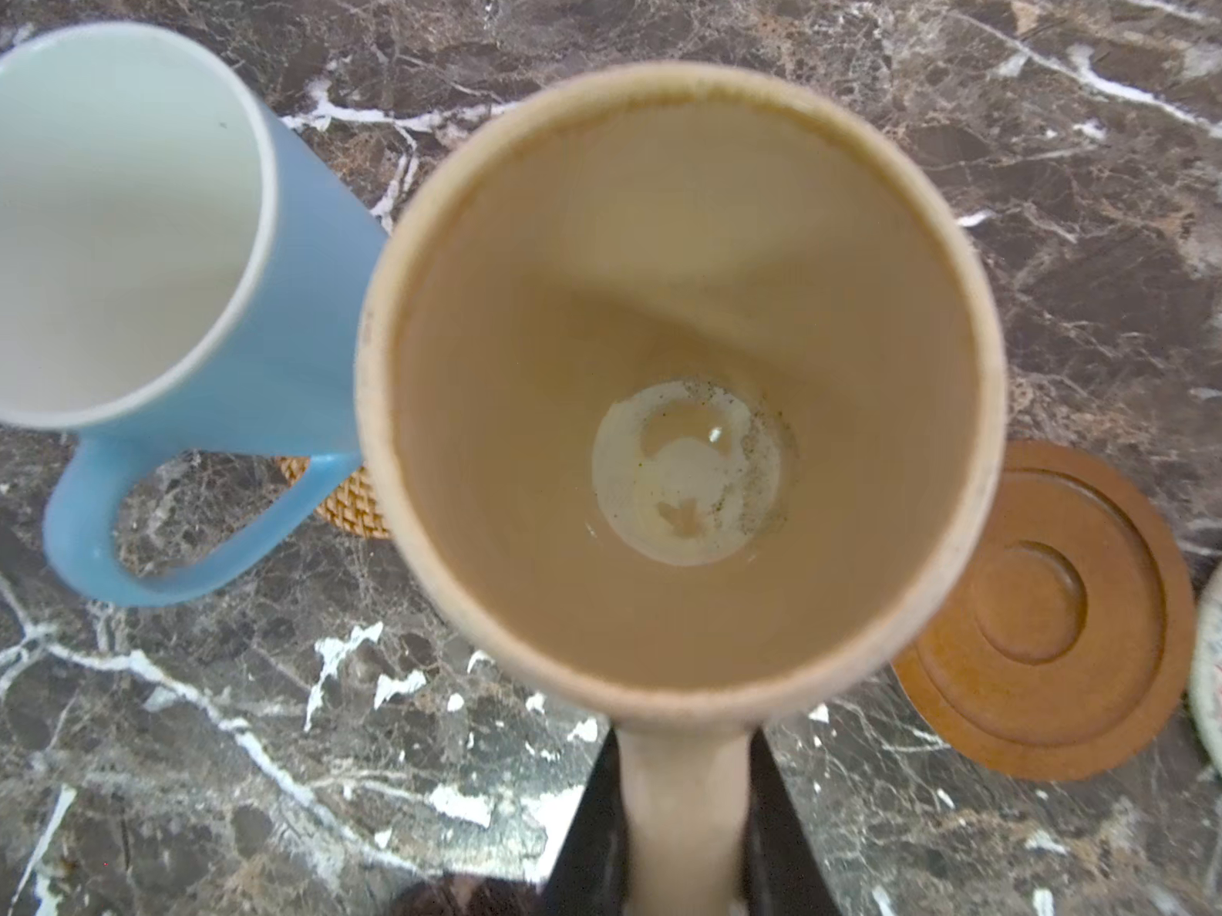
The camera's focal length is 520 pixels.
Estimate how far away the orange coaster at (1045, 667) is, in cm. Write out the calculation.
Actual size ≈ 10.6 cm
Edge pixels: (991, 768), (1138, 490)
Apparent size = √((1138 − 991)² + (768 − 490)²) = 314 px
Depth = focal length × actual size / apparent size = 520 × 10.6 / 314 = 17.6 cm
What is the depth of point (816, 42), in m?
0.229
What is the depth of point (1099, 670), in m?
0.182
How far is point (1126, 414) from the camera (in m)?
0.202
